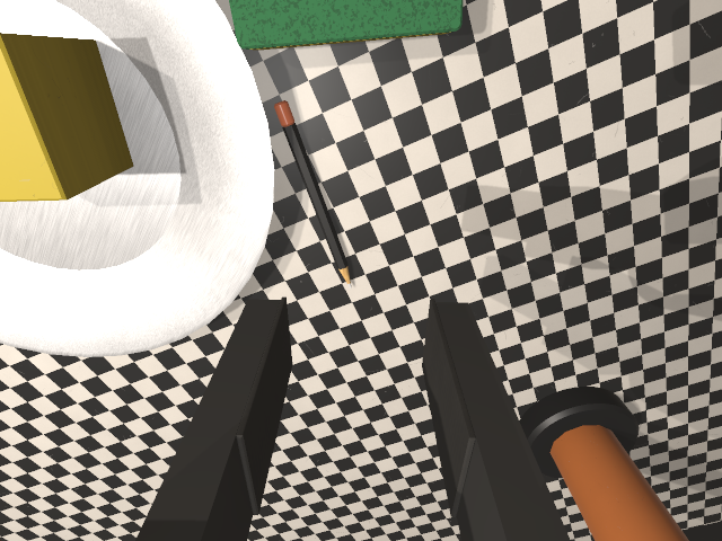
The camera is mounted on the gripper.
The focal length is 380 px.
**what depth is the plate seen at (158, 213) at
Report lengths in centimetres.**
21.8 cm.

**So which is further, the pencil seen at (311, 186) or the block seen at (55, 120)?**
The pencil.

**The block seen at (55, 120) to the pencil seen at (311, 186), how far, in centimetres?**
11.1 cm.

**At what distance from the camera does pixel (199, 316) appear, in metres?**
0.232 m.

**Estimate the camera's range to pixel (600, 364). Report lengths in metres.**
0.290 m.

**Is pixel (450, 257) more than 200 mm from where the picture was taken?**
Yes.

